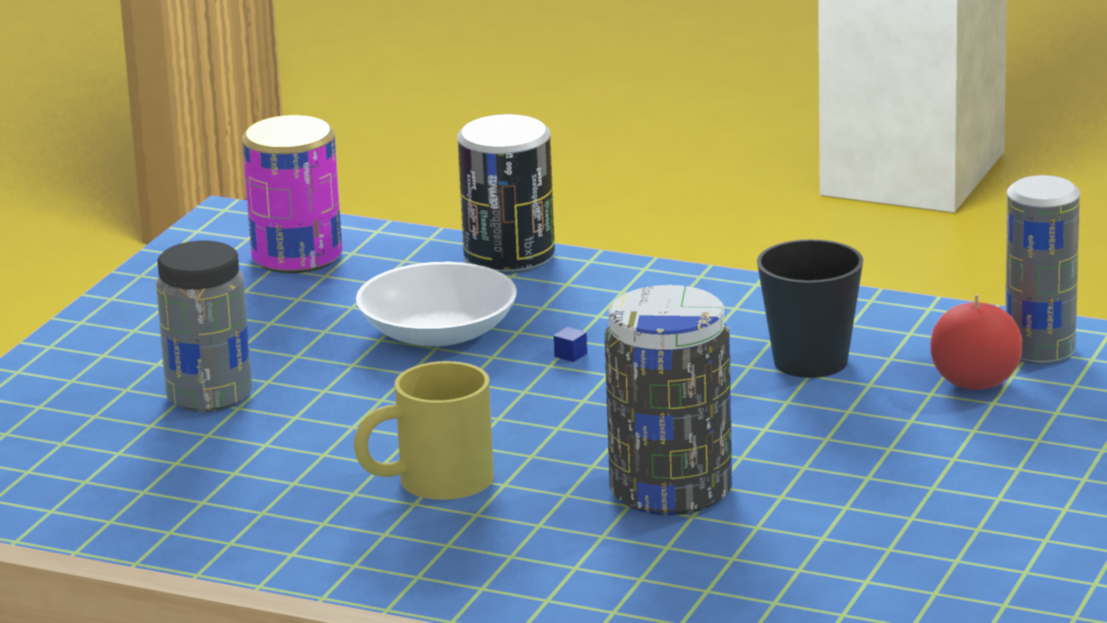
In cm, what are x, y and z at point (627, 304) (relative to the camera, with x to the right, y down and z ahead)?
(5.1, -0.5, 245.5)

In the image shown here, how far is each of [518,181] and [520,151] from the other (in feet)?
0.083

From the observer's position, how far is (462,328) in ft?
8.864

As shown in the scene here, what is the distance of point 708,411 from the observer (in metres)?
2.443

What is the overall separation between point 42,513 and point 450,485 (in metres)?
0.287

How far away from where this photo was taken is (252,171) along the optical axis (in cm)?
284.7

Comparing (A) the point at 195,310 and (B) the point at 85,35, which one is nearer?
(A) the point at 195,310

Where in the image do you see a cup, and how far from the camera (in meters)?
[810, 304], 2.629 meters

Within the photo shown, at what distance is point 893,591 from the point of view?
2.363 m

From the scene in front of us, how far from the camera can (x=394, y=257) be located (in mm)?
2897

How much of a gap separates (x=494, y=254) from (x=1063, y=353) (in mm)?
471

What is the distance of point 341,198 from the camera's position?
212.09 inches

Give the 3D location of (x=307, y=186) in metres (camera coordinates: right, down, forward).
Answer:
(-0.195, -0.099, 2.843)

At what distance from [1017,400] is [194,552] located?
61.6 centimetres

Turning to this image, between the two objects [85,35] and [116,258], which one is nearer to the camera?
[116,258]

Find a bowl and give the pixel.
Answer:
(436, 302)

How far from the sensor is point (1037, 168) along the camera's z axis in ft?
17.697

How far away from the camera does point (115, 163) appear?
5.551m
